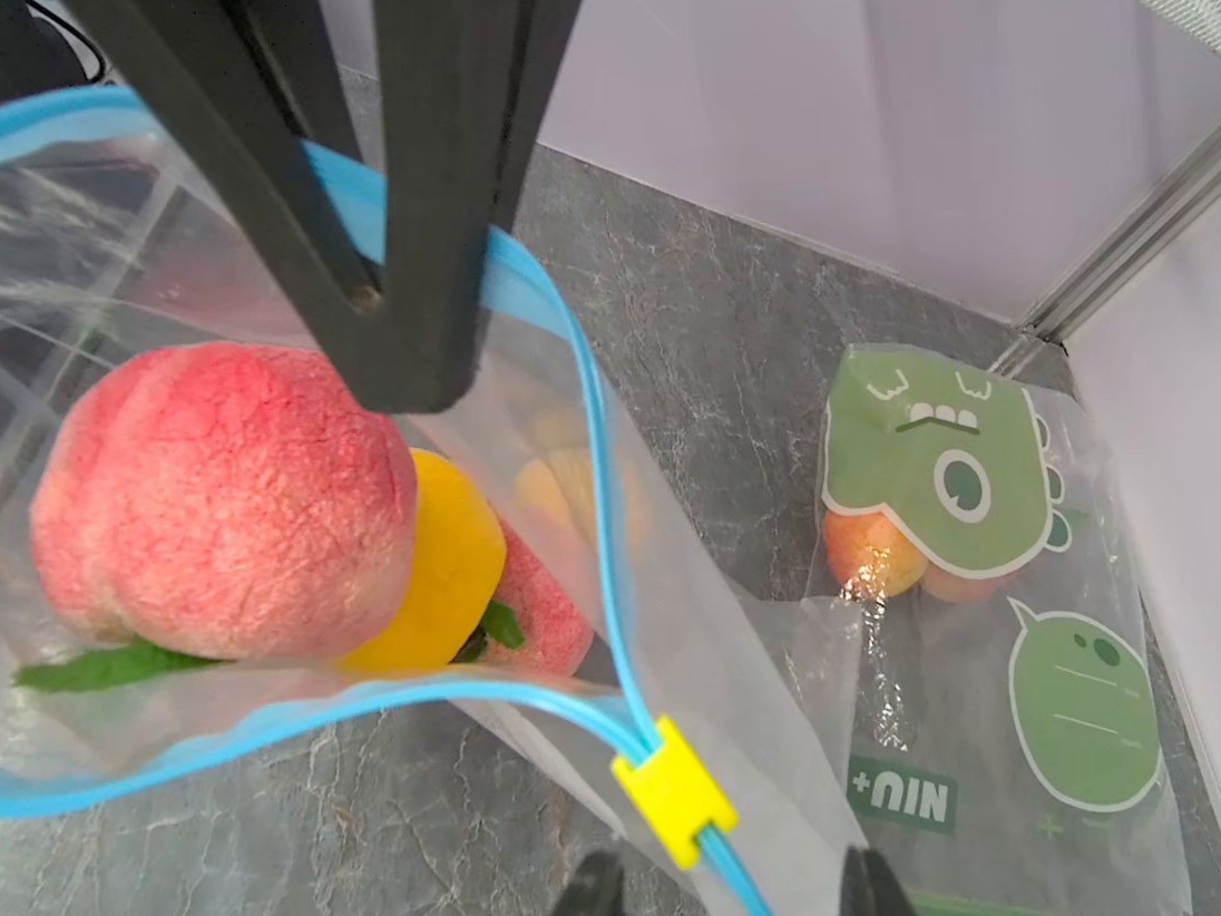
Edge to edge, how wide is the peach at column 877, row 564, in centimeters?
5.6cm

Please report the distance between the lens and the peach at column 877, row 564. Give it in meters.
0.439m

